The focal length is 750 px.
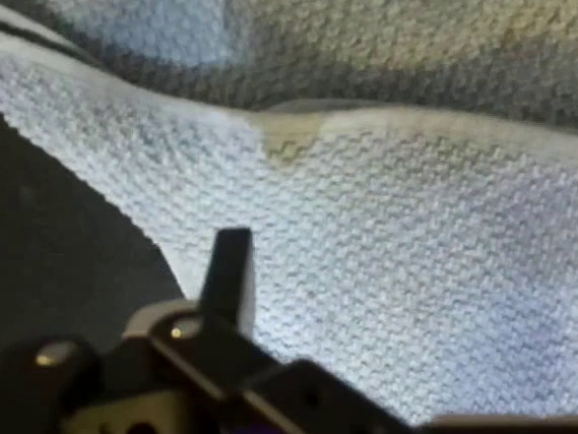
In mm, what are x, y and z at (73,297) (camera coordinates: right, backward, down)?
(-76, -270, 28)

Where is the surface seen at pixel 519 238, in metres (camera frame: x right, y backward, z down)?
(0.064, -0.205, 0.006)

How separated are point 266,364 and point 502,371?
142 millimetres

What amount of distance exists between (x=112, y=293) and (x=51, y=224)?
0.032 metres

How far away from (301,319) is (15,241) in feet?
0.351

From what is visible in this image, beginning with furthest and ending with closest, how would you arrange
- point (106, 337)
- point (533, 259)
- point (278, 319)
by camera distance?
point (106, 337) > point (278, 319) > point (533, 259)

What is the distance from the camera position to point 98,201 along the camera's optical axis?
9.99 inches

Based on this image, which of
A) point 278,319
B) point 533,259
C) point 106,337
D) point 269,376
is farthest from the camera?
point 106,337

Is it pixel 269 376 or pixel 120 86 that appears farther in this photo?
pixel 120 86

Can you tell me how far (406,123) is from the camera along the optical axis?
0.201m

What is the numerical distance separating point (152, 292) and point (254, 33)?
101 mm

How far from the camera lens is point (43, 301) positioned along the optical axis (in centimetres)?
27.3

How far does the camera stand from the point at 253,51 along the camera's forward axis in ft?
0.685

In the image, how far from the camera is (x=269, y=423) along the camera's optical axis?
89mm

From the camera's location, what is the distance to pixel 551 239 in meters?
0.201

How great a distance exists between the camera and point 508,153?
0.198 meters

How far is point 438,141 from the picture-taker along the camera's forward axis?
0.666ft

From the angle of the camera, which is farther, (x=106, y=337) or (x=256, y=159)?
(x=106, y=337)

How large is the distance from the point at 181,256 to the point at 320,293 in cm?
4.4

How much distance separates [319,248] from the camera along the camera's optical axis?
22.5 centimetres

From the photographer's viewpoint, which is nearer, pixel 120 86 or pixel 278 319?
pixel 120 86

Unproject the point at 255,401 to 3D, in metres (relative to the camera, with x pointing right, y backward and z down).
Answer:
(-0.004, -0.092, 0.022)

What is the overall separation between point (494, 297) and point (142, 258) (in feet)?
0.385
